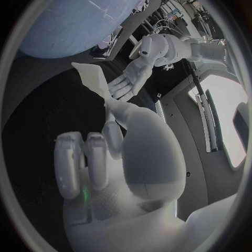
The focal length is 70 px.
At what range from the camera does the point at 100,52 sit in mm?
309

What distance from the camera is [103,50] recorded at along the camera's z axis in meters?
0.31

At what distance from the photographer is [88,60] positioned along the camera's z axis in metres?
0.29

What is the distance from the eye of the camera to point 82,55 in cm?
22.7

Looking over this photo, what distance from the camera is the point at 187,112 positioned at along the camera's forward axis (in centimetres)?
147.5
